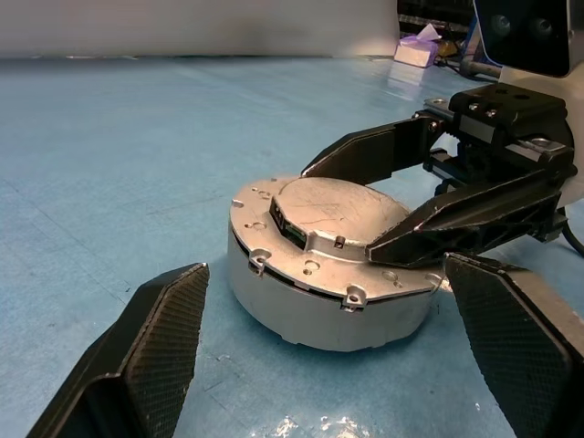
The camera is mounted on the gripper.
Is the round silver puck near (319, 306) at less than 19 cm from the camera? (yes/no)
yes
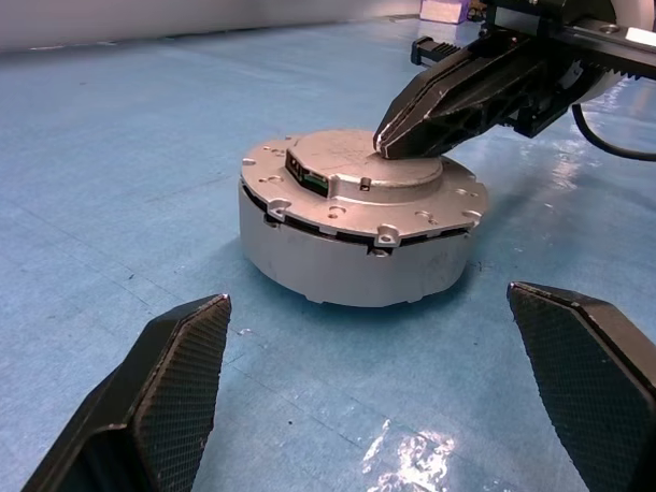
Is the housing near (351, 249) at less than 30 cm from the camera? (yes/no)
yes
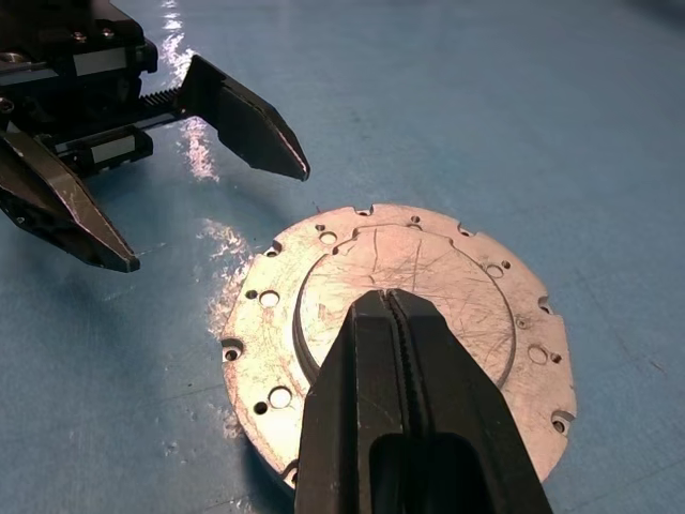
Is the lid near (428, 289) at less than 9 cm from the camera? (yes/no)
no
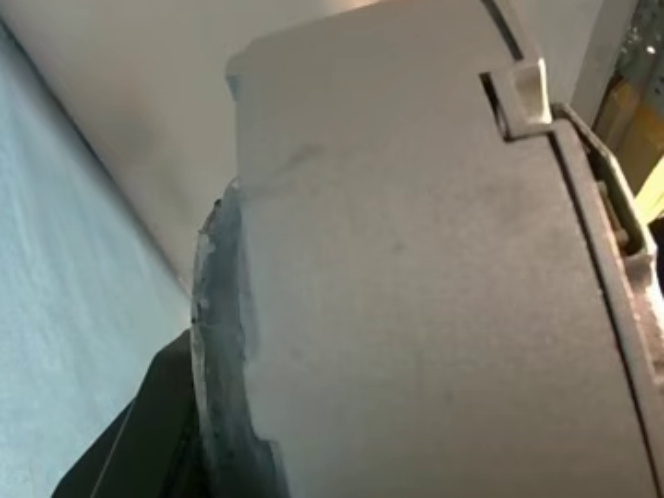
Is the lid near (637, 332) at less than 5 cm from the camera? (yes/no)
no
